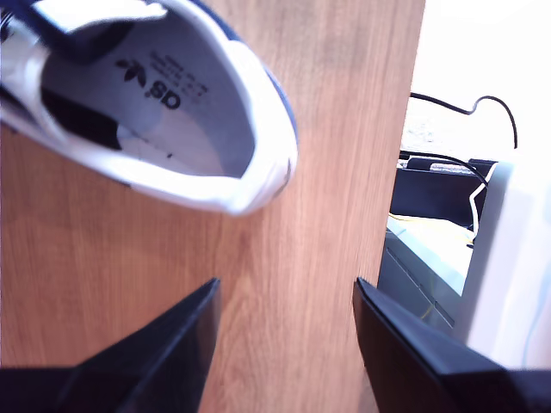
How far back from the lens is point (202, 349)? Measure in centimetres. 10.9 centimetres
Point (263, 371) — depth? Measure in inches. 10.8 inches
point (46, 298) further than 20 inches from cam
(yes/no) no
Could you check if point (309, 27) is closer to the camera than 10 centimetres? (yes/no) no
